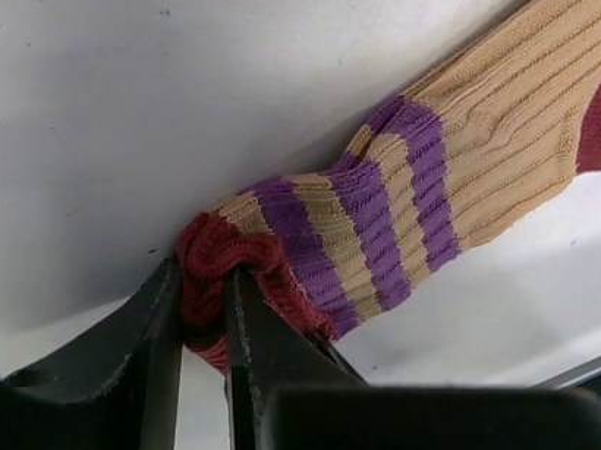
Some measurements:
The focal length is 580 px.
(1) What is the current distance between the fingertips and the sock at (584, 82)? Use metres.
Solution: About 0.127 m straight-line.
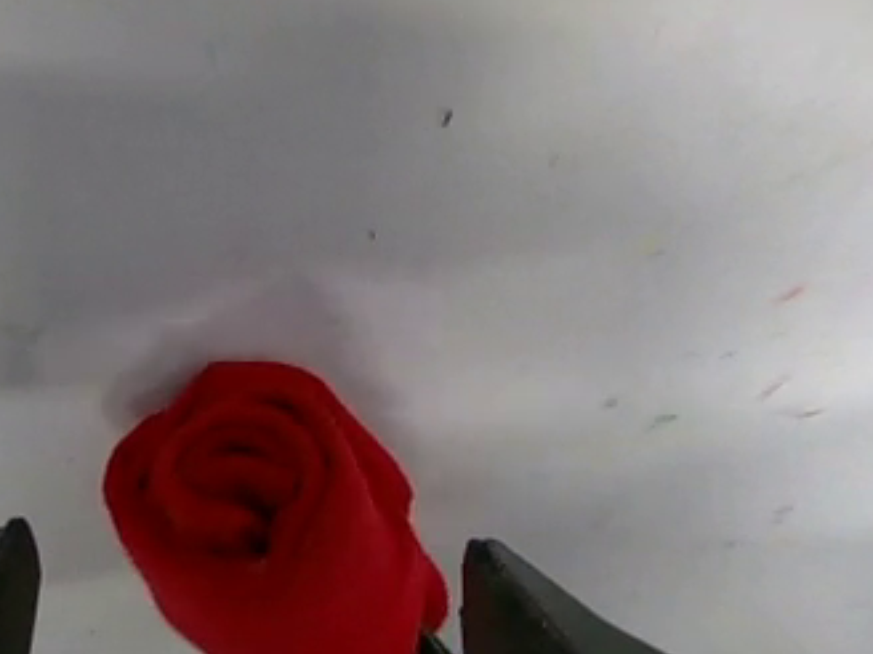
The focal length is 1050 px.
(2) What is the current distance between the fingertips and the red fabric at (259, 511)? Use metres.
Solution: About 0.021 m straight-line.
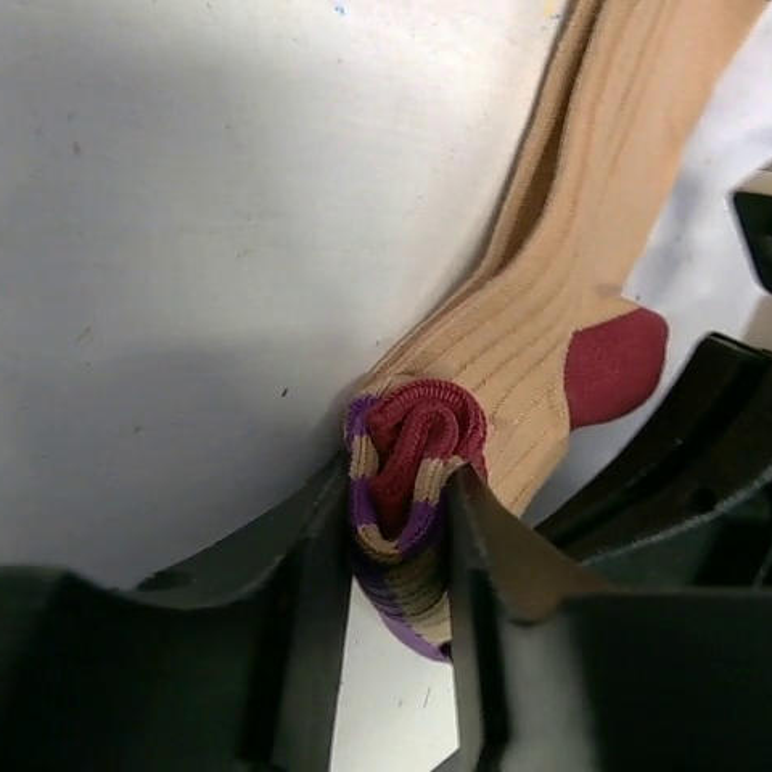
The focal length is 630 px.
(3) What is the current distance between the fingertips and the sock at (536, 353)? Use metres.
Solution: About 0.053 m straight-line.
